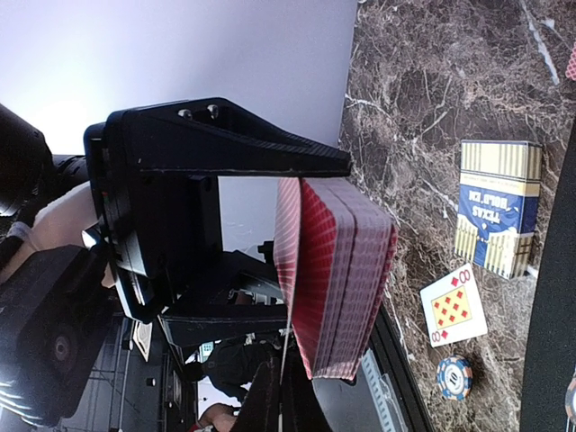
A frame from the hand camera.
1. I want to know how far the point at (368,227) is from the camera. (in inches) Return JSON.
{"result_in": 2.9}
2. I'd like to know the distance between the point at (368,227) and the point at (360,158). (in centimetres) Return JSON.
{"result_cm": 40.0}
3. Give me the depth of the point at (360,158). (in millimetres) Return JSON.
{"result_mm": 450}
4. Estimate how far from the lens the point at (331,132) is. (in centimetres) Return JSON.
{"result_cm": 56.8}
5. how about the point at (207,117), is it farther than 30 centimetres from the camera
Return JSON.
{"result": false}
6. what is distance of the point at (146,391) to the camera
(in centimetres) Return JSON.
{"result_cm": 412.0}
